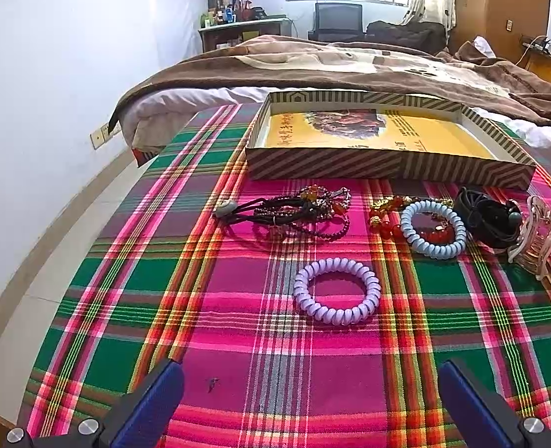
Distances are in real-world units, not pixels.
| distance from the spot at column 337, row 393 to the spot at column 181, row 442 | 85 mm |
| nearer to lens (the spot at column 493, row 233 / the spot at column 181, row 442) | the spot at column 181, row 442 |
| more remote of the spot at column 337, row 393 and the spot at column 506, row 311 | the spot at column 506, row 311 |
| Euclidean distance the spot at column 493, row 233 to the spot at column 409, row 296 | 93 mm |
